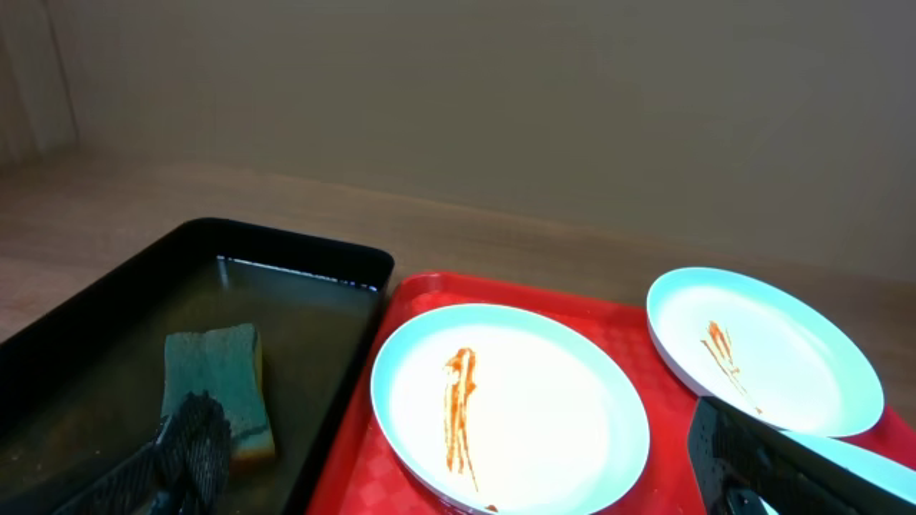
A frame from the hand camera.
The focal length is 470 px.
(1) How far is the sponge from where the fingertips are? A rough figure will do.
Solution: About 23 centimetres.
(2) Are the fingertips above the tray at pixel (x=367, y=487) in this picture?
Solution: Yes.
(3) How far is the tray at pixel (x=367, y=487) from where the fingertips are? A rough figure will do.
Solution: About 19 centimetres.
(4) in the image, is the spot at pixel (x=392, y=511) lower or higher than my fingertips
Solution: Lower.
